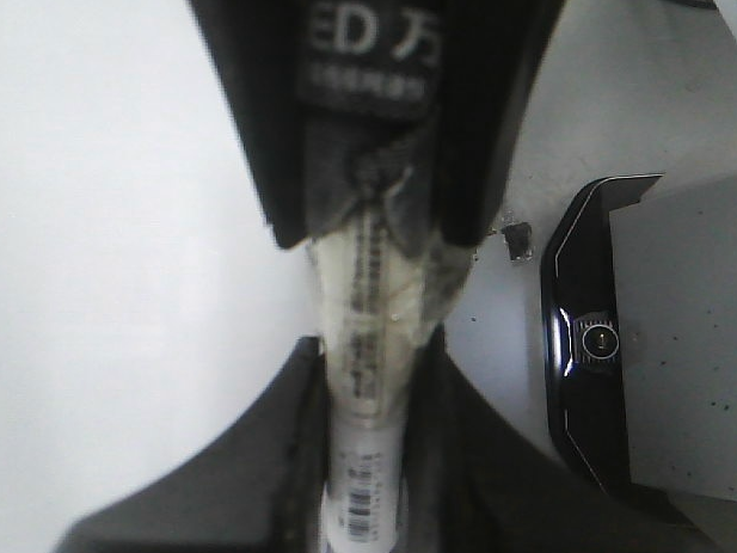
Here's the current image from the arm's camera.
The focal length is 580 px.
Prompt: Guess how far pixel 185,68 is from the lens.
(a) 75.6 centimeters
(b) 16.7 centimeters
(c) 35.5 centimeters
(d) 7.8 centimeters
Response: (c)

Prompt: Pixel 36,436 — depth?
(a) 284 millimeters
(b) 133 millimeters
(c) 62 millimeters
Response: (a)

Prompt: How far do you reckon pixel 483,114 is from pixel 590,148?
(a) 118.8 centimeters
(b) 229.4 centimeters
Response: (a)

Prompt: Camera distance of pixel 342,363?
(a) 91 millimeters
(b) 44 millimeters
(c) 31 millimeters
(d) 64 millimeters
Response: (a)

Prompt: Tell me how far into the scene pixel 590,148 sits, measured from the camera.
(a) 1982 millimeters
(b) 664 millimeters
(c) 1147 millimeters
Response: (c)

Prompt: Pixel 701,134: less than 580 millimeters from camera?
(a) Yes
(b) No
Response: (b)

